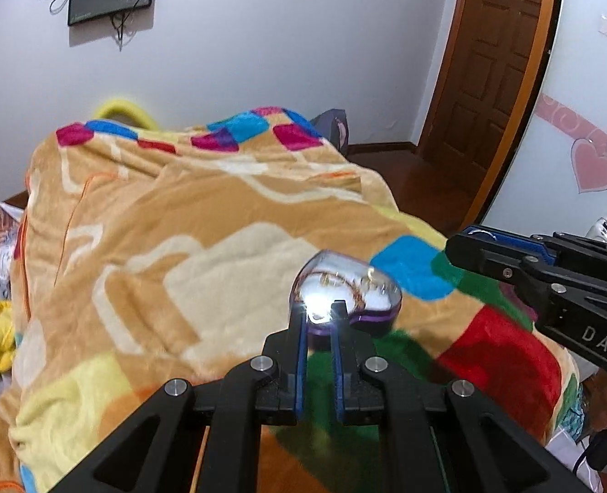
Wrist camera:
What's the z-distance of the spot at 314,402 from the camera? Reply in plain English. From where the picture was taken, the spot at 314,402 is about 191 millimeters away.
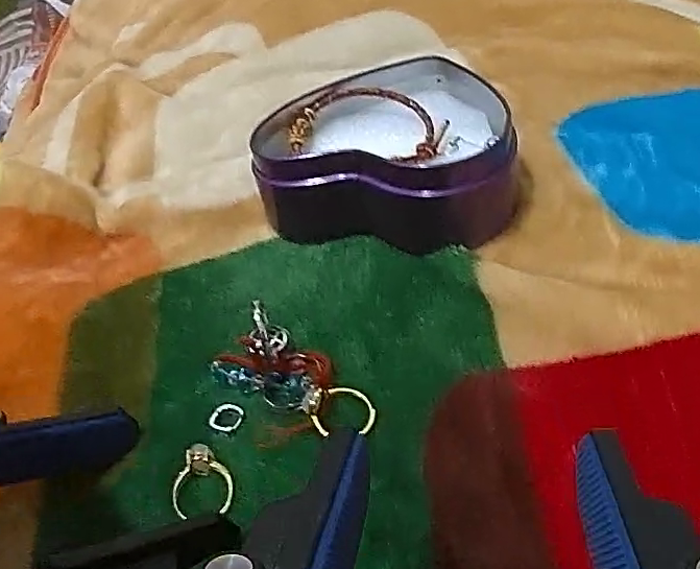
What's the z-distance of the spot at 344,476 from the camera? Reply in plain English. From where the picture was taken, the spot at 344,476 is about 104 millimeters away.
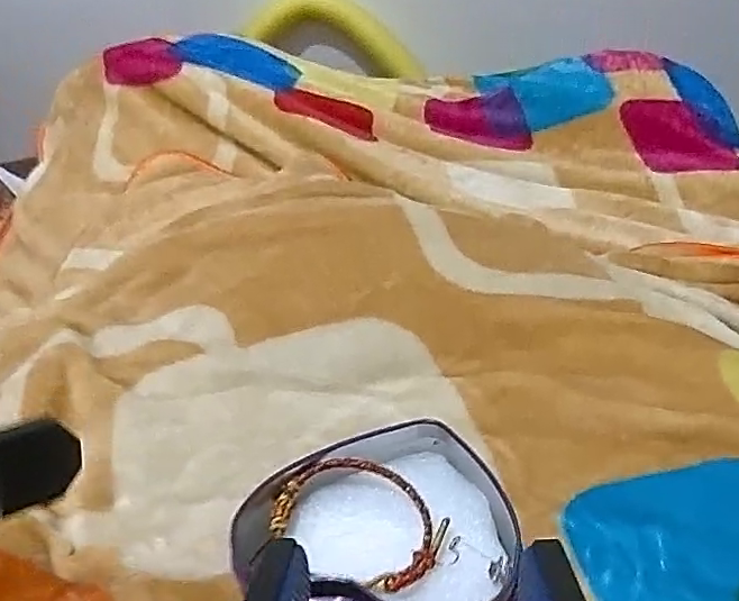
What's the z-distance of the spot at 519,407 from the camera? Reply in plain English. From where the picture was taken, the spot at 519,407 is about 306 millimeters away.
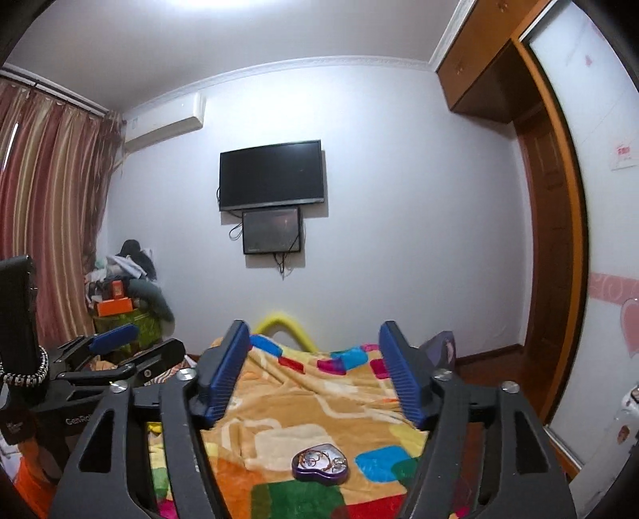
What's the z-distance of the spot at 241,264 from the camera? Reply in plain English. From where the picture was taken, the spot at 241,264 is about 1694 millimeters away.
